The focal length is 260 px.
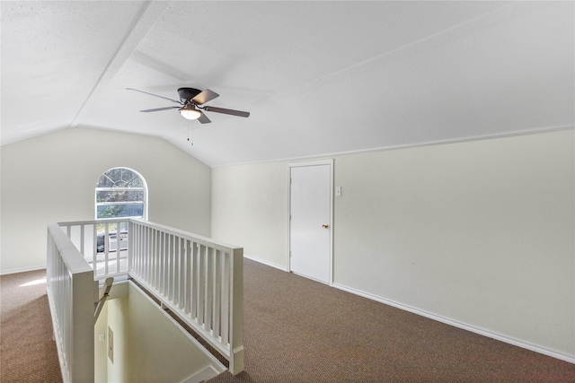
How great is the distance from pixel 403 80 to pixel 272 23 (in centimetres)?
126

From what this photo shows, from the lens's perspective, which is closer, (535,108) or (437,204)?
(535,108)

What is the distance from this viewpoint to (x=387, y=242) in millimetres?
3334

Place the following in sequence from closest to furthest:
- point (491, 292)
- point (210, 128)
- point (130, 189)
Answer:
point (491, 292), point (210, 128), point (130, 189)

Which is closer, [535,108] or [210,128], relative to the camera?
[535,108]

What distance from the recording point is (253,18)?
1.66m

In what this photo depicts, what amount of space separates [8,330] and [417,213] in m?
4.52

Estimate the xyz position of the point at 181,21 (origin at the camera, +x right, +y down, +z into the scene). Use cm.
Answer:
(-70, -112, 173)

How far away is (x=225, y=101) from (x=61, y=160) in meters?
3.49

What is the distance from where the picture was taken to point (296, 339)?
2500 millimetres

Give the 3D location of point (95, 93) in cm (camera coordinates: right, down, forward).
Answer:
(-215, -110, 293)

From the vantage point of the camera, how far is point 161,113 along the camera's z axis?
385 centimetres

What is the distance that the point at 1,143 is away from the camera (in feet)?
12.9

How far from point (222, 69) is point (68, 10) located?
1.19 m

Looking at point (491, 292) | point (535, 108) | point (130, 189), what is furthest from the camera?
point (130, 189)

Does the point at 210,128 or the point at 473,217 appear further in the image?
the point at 210,128

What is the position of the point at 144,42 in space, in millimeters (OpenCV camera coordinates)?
(-1083, -1127, 1975)

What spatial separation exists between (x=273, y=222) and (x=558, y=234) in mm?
3717

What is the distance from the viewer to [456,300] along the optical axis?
279 cm

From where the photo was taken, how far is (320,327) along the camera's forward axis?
271 centimetres

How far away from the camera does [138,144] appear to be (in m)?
5.38

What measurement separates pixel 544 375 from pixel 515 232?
44.9 inches

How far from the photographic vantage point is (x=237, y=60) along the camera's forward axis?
2.21 metres
